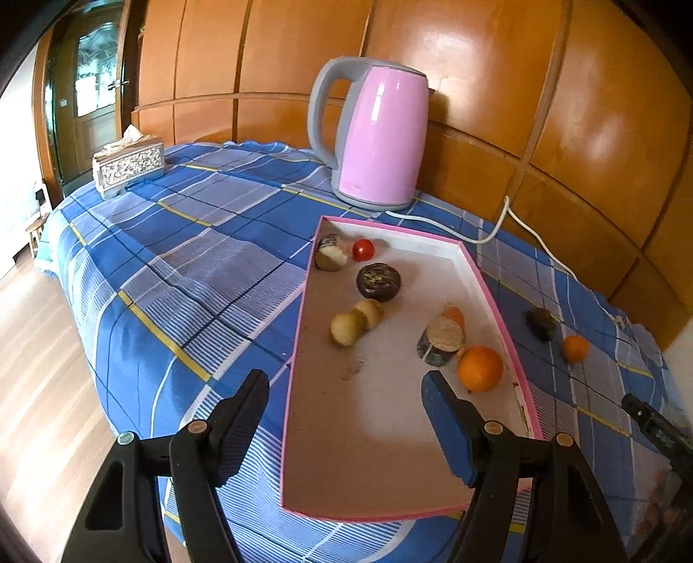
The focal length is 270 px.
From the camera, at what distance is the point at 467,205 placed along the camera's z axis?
495 millimetres

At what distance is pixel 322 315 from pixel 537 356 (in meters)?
0.25

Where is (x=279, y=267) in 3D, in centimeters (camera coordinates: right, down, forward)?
(-6.8, -3.6, 27.2)

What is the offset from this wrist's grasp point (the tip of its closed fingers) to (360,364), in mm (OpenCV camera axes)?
(13, 14, 71)

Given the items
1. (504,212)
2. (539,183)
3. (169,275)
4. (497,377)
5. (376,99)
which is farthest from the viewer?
(539,183)

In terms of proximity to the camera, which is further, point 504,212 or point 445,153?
point 445,153

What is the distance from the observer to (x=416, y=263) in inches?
12.28

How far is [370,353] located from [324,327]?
0.04m

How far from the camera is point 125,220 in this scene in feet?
1.00

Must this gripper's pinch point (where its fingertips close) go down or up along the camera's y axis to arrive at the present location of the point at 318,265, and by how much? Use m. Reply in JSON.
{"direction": "up", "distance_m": 0.071}

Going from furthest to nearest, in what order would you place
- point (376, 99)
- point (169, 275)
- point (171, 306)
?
point (376, 99)
point (169, 275)
point (171, 306)

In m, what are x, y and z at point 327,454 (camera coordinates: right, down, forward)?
(-0.011, 0.097, 0.149)

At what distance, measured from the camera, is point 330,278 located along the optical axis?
0.27 metres

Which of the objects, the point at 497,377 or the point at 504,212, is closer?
the point at 497,377

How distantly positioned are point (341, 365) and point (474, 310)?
0.16 metres

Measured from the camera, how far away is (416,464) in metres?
0.15

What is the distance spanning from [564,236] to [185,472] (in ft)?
2.15

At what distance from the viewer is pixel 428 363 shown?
210mm

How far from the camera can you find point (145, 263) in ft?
0.80

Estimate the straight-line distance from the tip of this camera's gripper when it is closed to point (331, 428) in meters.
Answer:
0.06

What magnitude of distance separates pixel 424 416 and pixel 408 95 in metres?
0.39

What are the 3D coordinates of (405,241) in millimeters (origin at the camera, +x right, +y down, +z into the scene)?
(77, -75, 321)

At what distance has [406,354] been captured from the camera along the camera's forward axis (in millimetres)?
216

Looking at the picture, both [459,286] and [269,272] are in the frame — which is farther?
[459,286]

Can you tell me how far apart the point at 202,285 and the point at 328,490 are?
0.21 m

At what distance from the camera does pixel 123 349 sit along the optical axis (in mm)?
179

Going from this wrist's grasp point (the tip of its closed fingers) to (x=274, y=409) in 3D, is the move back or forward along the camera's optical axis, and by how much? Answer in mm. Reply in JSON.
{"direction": "forward", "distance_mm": 35}
